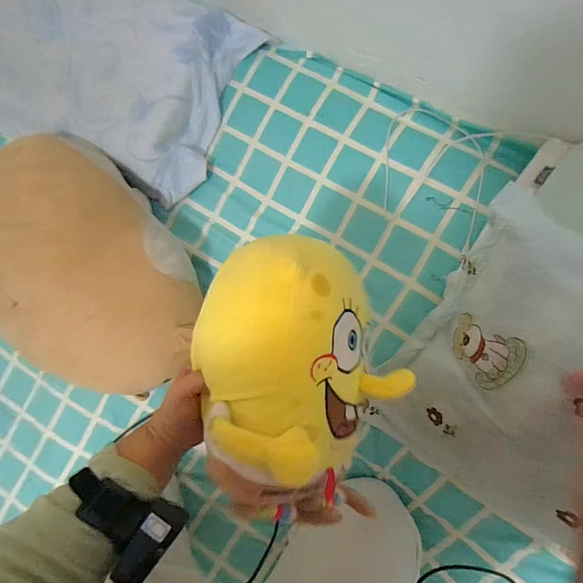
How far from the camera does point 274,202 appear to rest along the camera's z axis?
0.669 m

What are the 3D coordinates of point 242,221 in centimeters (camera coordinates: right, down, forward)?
(-9.2, -13.1, 68.2)

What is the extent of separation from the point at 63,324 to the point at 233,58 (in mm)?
565

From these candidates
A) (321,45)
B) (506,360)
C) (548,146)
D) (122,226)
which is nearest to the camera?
(506,360)

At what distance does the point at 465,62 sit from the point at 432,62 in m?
0.053

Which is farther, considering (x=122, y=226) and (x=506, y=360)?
(x=122, y=226)

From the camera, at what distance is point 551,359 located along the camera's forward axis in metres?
0.355

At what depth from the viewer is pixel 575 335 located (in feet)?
1.119

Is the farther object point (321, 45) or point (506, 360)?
point (321, 45)

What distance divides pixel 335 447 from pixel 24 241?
1.951ft

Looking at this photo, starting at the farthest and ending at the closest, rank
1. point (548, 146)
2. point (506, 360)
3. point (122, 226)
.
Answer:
point (122, 226)
point (548, 146)
point (506, 360)

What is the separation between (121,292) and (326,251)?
39.1 centimetres

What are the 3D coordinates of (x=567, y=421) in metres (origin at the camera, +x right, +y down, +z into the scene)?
(0.284, 0.134, 0.340)

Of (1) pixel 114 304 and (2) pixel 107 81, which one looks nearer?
(1) pixel 114 304

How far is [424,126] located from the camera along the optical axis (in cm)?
60.9

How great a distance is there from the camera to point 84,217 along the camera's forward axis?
59.5 centimetres

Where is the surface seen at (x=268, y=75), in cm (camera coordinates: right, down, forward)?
(-4.0, -39.9, 67.3)

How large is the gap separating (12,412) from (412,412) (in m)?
0.798

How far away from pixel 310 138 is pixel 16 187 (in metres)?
0.499

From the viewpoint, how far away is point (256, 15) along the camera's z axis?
665 mm

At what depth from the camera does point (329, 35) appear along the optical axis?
64.9cm

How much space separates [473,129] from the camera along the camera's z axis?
592mm

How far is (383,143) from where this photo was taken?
0.614 metres
